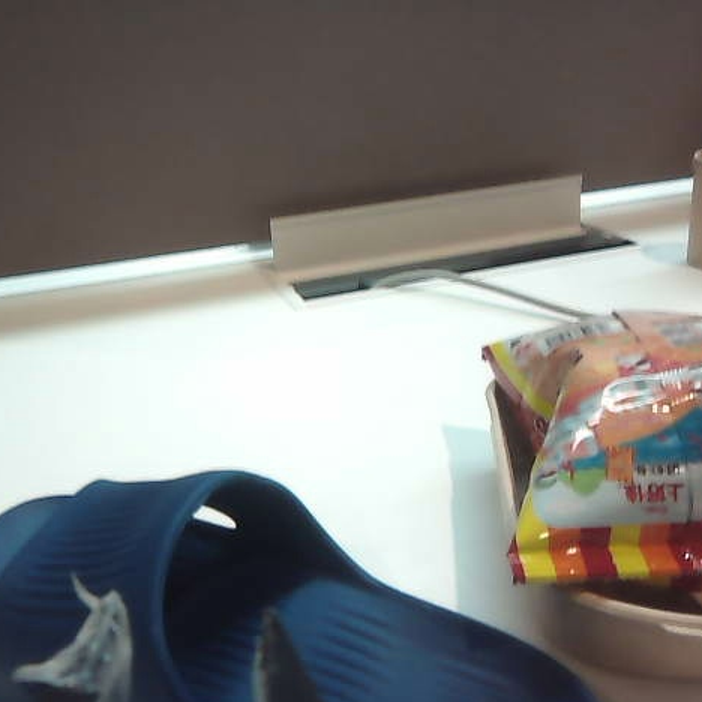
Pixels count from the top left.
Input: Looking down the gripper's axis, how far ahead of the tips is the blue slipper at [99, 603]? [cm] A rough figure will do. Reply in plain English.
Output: Counting only the direction the gripper points, the blue slipper at [99, 603] is ahead of the jaw tips by 10 cm.
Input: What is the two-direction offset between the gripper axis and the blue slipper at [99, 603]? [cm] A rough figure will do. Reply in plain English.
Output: The alignment correction needed for the blue slipper at [99, 603] in the gripper's frame is 5 cm left and 11 cm down.
